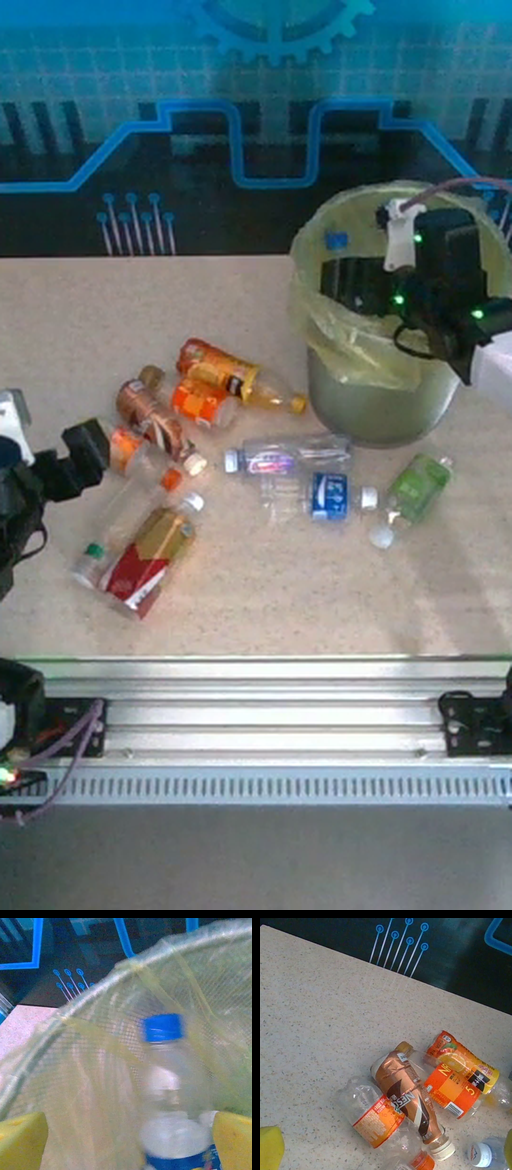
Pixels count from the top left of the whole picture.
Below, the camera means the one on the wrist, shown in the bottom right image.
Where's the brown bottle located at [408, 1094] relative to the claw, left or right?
Right.

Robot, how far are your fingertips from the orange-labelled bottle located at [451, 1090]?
26.0 cm.

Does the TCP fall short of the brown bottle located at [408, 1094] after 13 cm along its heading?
Yes.

